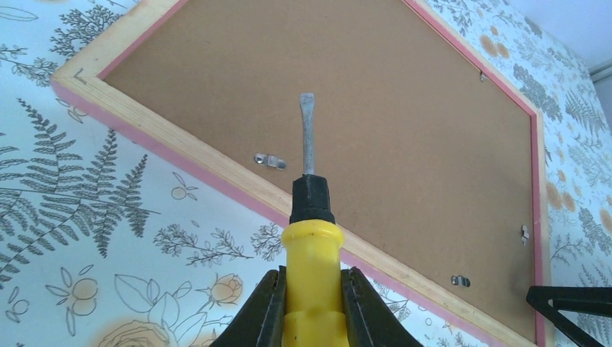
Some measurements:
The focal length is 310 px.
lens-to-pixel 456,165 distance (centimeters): 32.2
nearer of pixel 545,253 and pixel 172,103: pixel 172,103
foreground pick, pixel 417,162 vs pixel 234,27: pixel 234,27
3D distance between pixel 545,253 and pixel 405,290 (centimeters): 22.8
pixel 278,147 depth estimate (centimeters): 22.8
